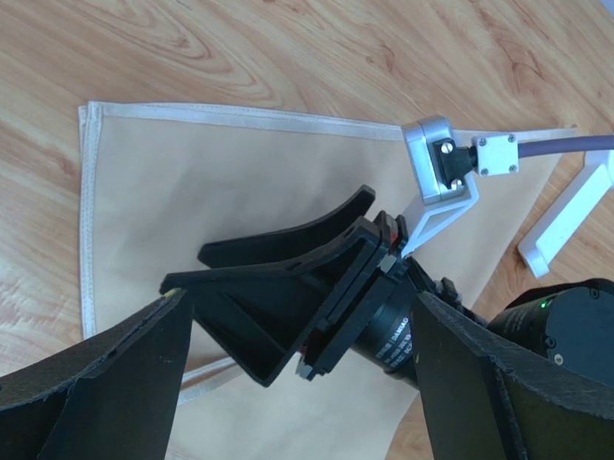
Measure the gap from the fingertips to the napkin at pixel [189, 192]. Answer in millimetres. Around 204 mm, I'd say.
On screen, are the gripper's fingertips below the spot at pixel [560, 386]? No.
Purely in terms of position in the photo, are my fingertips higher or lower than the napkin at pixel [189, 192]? The fingertips are lower in the photo.
